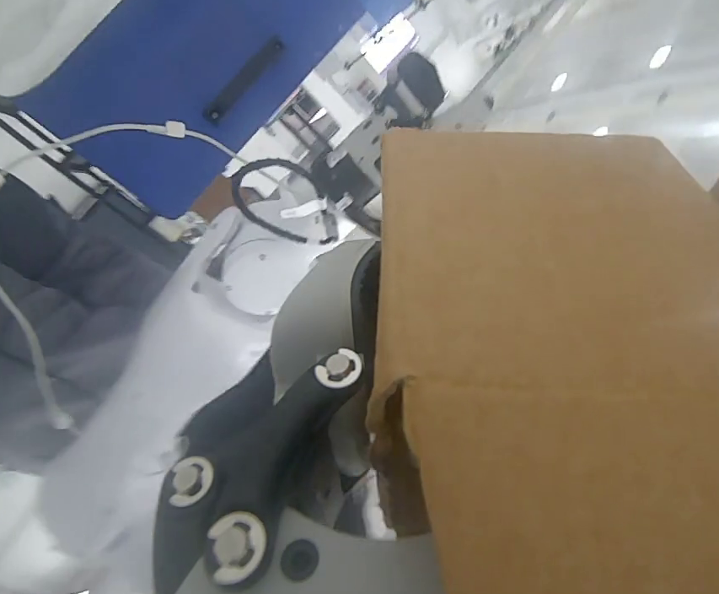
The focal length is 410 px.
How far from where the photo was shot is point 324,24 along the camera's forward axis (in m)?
0.535

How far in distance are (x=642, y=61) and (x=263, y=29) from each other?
6060 millimetres

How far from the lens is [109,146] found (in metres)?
0.484

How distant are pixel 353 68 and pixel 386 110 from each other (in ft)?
23.219

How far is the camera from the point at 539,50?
6.129m

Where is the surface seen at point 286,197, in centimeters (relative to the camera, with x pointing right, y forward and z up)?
(-6.3, 35.3, 8.7)

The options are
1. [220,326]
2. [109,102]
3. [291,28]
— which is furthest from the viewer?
[291,28]

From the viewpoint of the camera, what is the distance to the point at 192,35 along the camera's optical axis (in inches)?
18.61

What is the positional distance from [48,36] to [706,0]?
20.996ft

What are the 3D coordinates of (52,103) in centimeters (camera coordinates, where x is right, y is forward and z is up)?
(-33.3, 43.6, 20.9)

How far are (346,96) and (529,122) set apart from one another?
9.876ft

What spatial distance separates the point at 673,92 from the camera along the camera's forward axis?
4130 mm

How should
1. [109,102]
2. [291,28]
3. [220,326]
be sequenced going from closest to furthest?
1. [220,326]
2. [109,102]
3. [291,28]

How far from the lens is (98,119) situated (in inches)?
18.33

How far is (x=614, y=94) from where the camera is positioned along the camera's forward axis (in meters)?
4.806

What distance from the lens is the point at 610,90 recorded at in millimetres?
4861

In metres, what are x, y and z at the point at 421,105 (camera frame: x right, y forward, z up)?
(0.059, 0.371, 0.182)

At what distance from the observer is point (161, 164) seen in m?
0.515

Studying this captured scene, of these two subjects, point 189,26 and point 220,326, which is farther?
point 189,26

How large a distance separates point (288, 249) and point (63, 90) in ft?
1.078

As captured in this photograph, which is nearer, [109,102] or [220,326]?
[220,326]

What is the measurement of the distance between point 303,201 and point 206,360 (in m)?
0.168
